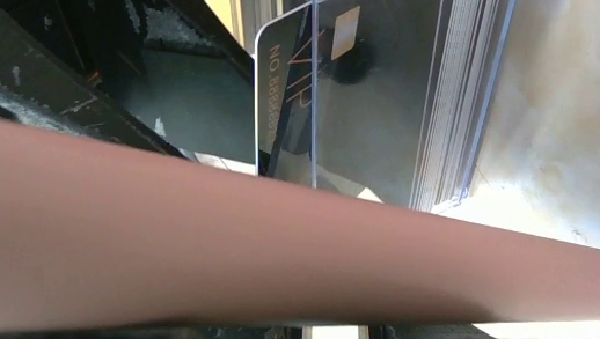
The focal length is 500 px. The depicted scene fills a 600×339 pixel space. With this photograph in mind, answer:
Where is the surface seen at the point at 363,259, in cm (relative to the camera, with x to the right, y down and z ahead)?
(0.8, 1.2, 6.5)

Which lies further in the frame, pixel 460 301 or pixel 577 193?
pixel 577 193

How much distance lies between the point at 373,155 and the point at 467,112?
0.104 feet

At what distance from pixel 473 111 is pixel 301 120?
56 mm

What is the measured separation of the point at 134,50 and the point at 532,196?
4.83 inches

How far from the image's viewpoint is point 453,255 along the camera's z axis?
71mm

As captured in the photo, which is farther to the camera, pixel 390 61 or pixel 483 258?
pixel 390 61

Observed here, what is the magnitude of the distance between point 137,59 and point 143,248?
10.7 cm

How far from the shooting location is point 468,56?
5.13 inches

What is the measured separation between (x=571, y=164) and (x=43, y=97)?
0.126m

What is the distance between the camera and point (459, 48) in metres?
0.128

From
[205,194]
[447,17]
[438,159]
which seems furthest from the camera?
[438,159]

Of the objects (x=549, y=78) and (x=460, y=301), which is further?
(x=549, y=78)

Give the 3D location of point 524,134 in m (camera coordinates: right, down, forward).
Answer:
(0.065, -0.010, 0.138)

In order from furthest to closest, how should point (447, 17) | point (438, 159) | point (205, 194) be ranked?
point (438, 159) → point (447, 17) → point (205, 194)

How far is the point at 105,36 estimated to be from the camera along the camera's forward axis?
14.7 centimetres

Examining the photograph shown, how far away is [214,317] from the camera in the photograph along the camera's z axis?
0.193 ft

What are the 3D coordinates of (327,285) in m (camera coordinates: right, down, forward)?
(0.004, 0.015, 0.063)

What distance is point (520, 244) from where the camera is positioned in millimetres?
79

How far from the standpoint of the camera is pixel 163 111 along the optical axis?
0.158 metres

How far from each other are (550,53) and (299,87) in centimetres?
6.5

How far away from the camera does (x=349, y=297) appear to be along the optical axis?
6.5 centimetres

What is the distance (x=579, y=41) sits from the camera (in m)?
0.113
